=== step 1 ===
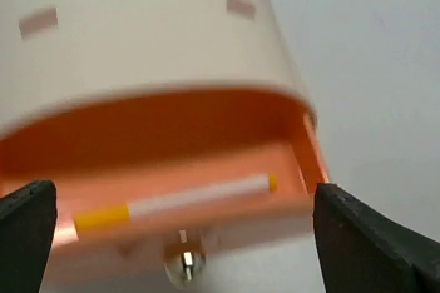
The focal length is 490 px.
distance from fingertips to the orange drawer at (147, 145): 16.3 cm.
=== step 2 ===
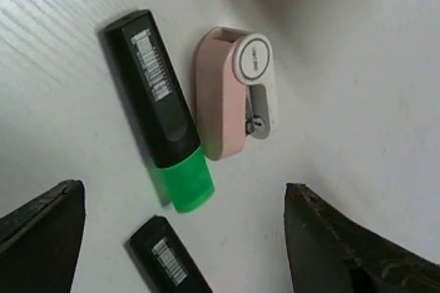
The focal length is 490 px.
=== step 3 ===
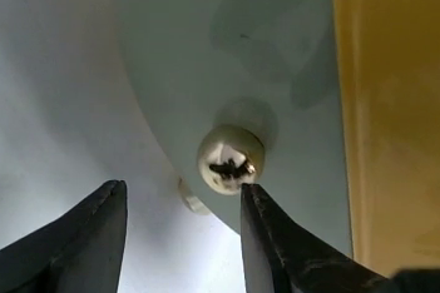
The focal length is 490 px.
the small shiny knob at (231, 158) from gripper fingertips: 1.9 cm.
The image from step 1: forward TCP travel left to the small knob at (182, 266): 2.5 cm.
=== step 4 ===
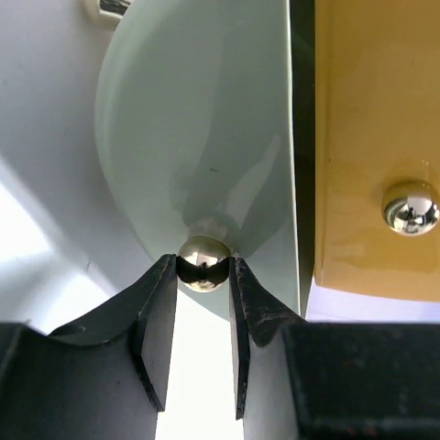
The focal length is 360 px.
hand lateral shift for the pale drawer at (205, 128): 0.2 cm to the right.
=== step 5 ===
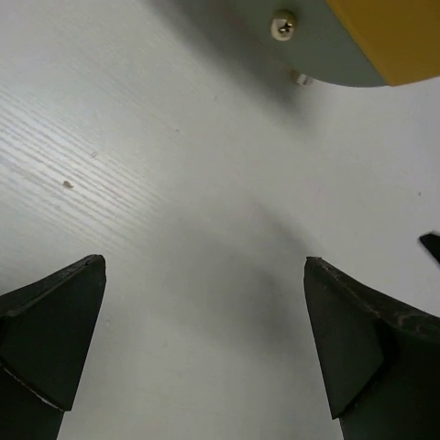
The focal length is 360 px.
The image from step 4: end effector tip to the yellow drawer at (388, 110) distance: 9.0 cm.
